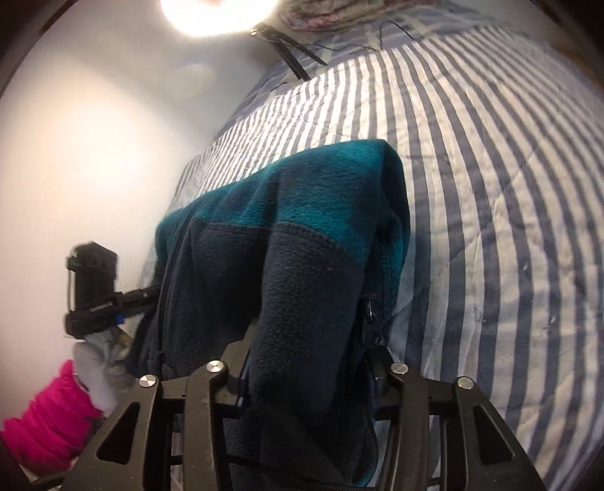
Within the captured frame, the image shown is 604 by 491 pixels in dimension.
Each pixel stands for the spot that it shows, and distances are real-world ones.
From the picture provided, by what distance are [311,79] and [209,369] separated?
1.784 feet

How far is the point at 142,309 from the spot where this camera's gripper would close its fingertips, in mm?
228

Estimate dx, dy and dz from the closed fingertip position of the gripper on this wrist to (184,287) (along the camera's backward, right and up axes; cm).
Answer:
(-0.2, -7.5, 2.1)

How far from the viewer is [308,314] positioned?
0.246 feet

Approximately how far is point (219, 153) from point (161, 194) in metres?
0.265

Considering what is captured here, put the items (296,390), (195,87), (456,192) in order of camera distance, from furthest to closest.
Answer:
(195,87) → (456,192) → (296,390)

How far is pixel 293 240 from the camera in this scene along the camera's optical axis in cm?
8.0

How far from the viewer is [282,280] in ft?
0.256

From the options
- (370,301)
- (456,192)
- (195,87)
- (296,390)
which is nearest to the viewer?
(296,390)

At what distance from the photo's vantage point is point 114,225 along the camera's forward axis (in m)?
0.509

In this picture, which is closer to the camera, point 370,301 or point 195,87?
point 370,301

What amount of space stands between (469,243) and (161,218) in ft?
2.496

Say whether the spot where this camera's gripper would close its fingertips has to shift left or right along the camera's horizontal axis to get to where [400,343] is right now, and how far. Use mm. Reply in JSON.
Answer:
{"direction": "right", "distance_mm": 54}

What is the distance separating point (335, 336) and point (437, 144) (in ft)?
0.550

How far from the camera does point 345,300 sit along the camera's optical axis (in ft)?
0.262

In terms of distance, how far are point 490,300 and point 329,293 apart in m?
0.091

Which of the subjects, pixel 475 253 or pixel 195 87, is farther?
pixel 195 87

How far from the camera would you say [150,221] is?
602 millimetres

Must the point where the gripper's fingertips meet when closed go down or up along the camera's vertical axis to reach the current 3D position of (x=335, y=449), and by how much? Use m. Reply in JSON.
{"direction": "down", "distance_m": 0.045}

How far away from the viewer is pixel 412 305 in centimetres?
12.3

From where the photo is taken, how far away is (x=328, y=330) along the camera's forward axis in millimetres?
77

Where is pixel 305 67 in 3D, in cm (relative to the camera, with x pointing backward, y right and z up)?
(-52.1, 0.8, 58.2)

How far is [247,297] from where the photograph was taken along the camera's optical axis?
0.118m

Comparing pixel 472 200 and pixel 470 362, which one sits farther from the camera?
pixel 472 200

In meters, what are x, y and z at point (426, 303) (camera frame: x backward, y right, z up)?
(-0.117, 0.069, -0.023)

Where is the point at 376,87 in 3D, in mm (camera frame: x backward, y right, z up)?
(-238, 97, 233)
